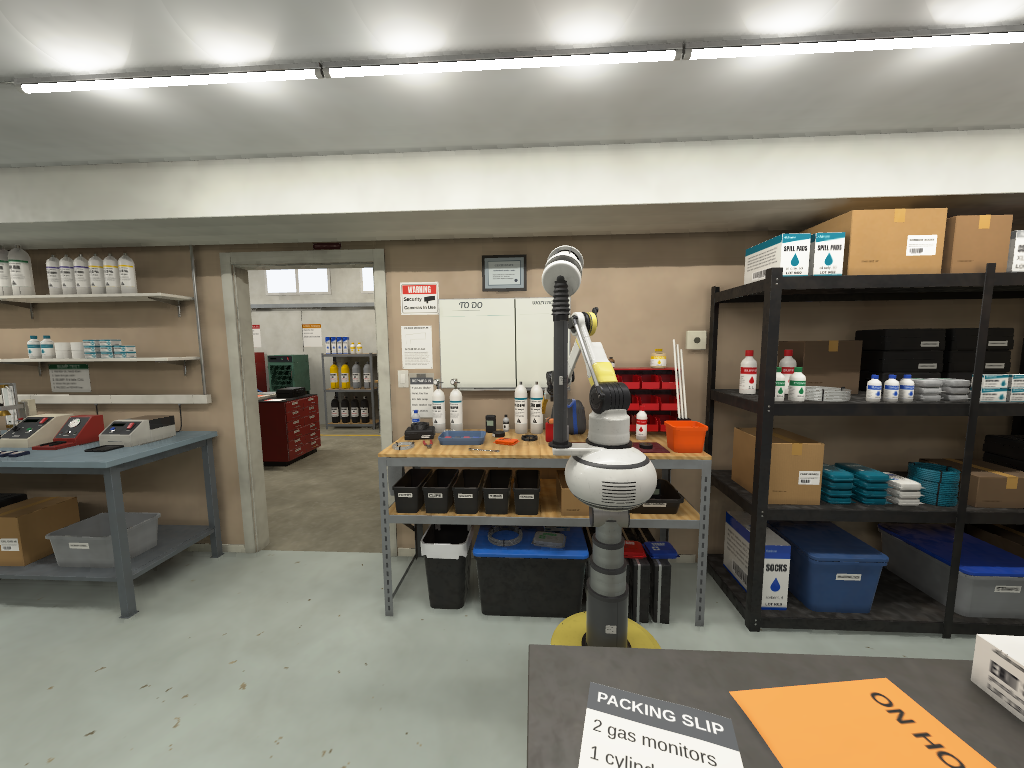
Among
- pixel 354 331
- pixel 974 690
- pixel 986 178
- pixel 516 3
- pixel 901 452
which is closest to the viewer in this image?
pixel 974 690

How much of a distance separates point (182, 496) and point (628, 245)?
3557 mm

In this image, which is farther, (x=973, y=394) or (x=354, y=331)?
(x=354, y=331)

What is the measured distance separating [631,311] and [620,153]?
2.978ft

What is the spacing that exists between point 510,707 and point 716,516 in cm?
174.0

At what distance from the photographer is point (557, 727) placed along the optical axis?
56.2 cm

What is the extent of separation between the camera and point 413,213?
1963mm

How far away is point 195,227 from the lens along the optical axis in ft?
7.08

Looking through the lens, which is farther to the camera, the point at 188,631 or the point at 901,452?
the point at 901,452

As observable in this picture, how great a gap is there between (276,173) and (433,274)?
37.26 inches

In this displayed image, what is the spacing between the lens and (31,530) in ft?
7.37

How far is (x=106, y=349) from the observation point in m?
2.41

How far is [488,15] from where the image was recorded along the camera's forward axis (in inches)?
43.90

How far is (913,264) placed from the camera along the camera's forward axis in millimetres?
1766

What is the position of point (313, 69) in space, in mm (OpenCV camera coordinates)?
(-682, -1081, 1300)

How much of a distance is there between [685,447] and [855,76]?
1.60m

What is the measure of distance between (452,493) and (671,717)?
168.9 centimetres

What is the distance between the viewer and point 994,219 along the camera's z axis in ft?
5.64

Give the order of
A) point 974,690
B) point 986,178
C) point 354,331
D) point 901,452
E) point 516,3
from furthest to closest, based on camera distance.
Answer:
point 354,331
point 901,452
point 986,178
point 516,3
point 974,690

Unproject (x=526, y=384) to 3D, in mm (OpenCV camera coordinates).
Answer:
(96, 3, 2495)

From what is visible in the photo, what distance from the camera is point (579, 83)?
1.41 m

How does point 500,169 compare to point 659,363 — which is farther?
point 659,363

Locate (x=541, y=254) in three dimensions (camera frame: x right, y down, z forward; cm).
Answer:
(18.8, -82.6, 241.5)
